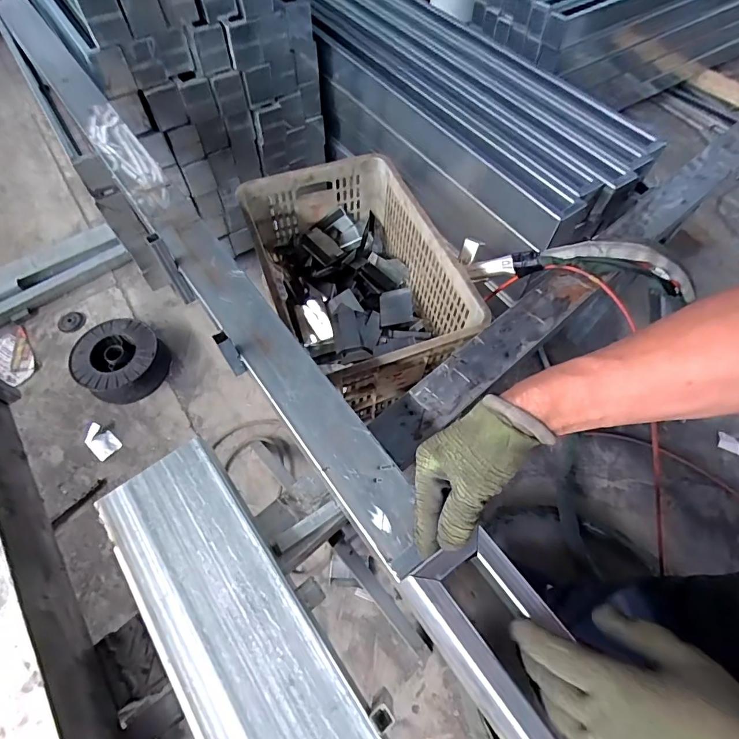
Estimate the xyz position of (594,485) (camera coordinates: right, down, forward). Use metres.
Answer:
(0.671, 0.344, 1.254)

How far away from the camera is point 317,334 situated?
3.224 ft

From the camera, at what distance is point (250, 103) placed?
1146mm

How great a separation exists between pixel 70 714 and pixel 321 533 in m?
0.295

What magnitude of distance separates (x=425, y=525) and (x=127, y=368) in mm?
1181

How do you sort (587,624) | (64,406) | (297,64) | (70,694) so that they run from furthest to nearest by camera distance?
1. (64,406)
2. (297,64)
3. (587,624)
4. (70,694)

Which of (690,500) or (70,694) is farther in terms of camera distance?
(690,500)

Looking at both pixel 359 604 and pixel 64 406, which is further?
pixel 64 406

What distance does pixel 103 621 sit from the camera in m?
1.047

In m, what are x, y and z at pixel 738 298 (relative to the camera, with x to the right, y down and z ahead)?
(0.274, -0.053, 0.313)

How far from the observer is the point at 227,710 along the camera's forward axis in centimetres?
43.1

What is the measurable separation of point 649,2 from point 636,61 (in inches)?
8.89

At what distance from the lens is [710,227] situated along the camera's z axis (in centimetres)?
168.4

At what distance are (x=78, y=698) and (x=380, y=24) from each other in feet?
5.124

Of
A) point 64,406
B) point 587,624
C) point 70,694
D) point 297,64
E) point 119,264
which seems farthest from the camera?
point 119,264

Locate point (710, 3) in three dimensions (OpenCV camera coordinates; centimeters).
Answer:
(139.8, -150.2, 172.9)

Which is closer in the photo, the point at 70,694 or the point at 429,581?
the point at 429,581

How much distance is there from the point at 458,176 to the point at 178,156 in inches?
30.26

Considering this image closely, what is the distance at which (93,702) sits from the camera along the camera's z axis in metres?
0.444

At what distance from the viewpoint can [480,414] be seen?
0.370 metres

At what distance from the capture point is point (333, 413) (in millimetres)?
540

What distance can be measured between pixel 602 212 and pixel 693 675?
0.950 metres

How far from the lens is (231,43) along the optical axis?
1.007 meters
